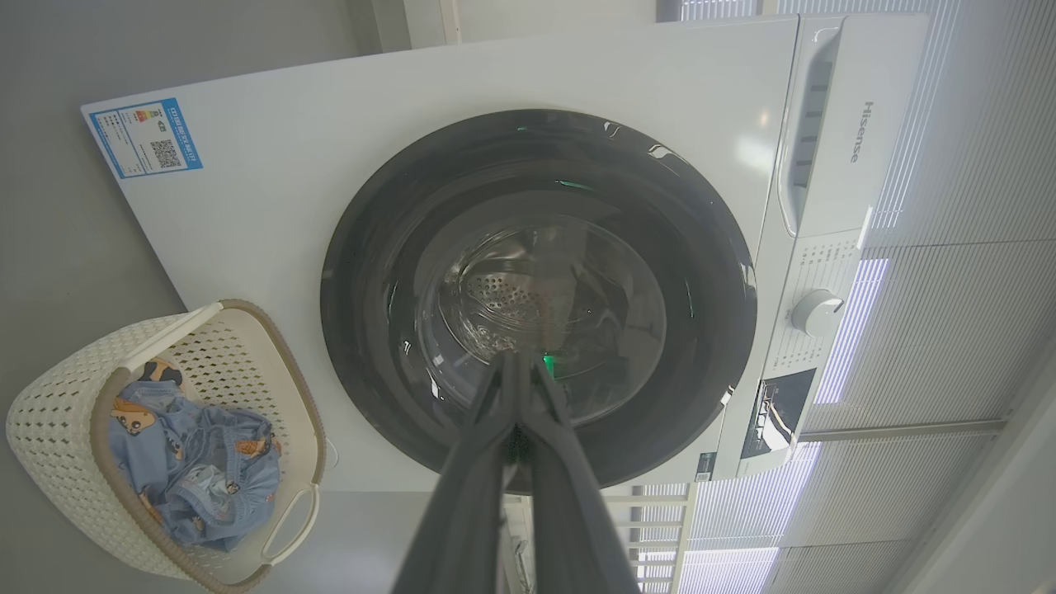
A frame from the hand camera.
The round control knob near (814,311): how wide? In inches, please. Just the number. 1.8
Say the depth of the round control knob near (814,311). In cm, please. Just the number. 42.6
